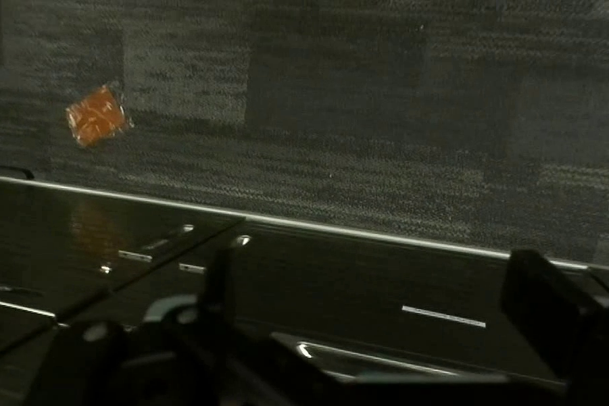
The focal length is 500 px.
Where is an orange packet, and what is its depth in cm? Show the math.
Location: (95, 115)
Edges: (88, 93), (108, 137)
Apparent size = √((108 - 88)² + (137 - 93)²) = 48 px
True size ≈ 11.8 cm
Distance from the camera = focal length × true size / apparent size = 500 × 11.8 / 48 = 122.9 cm
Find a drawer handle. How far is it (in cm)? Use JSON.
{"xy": [372, 362], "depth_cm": 47.0}
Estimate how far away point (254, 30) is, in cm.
110.3
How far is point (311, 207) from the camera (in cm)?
118.3
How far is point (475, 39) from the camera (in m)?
1.010
